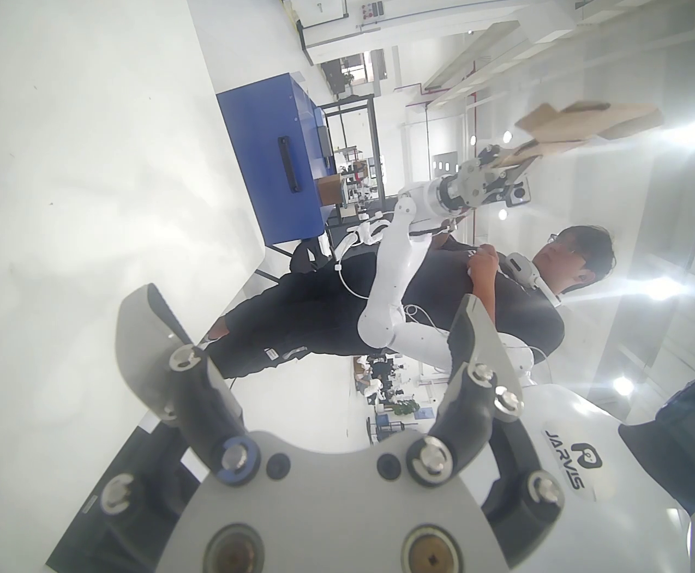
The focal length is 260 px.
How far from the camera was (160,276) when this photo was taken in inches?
12.98

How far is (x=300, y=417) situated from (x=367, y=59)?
7517 millimetres

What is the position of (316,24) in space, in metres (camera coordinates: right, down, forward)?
(-0.576, -4.961, 4.619)

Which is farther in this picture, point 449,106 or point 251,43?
point 449,106

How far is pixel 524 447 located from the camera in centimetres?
7.2

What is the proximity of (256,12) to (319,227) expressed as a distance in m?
3.795

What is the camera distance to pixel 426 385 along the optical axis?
20.509 feet

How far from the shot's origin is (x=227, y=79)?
79.40 inches

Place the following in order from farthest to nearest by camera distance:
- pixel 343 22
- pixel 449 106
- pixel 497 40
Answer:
pixel 449 106, pixel 497 40, pixel 343 22

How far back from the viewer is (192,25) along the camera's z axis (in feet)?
1.503

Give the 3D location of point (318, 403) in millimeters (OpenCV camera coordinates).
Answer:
(-376, 1509, 3342)

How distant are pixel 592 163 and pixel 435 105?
4.279 metres

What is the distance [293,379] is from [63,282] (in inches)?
106.41

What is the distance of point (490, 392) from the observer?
7.5 cm

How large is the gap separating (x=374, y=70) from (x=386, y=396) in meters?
7.771

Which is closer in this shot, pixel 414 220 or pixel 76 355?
pixel 76 355

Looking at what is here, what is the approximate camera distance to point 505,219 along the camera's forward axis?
5727 mm

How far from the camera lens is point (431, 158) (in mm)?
6979

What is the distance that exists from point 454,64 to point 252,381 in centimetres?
791.9

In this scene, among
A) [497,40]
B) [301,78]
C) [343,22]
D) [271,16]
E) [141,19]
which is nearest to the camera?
[141,19]

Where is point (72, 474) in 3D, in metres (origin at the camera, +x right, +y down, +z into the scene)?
(-0.237, 0.162, 0.192)

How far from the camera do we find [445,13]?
4242 millimetres

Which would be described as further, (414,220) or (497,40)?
(497,40)
